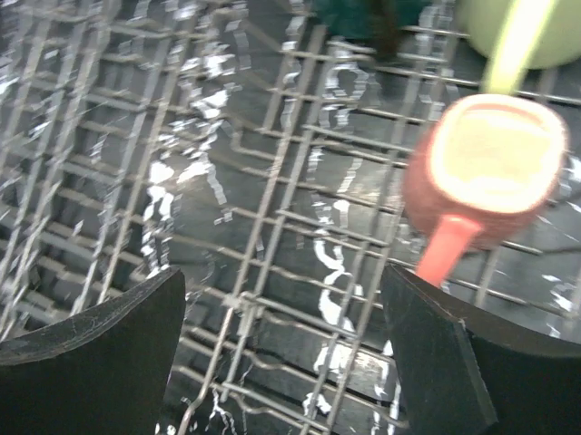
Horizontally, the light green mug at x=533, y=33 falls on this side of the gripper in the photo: right
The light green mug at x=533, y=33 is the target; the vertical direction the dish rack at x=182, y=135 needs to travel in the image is up.
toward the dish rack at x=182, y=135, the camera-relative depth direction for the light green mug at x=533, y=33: farther
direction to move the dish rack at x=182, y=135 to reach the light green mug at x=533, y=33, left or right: right
